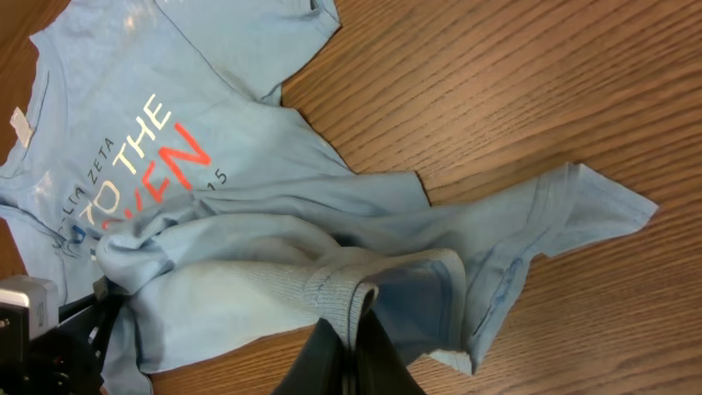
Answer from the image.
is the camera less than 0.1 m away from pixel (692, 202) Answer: no
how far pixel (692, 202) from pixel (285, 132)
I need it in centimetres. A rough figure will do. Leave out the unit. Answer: 29
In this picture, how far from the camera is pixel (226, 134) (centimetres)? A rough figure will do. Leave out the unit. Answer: 33
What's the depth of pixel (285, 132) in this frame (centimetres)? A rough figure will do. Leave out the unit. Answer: 31
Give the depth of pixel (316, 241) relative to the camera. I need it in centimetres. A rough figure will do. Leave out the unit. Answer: 27
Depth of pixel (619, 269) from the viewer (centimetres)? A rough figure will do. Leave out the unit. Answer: 23
